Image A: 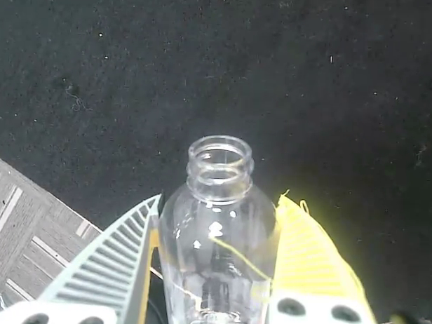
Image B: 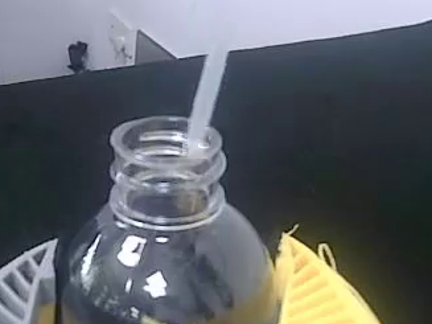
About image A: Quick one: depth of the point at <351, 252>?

I'd estimate 8.1 inches.

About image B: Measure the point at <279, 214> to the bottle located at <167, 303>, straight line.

Approximately 14.4 inches.

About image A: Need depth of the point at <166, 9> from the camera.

About 7.4 inches.

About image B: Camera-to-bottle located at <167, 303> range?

Depth: 4.3 inches.

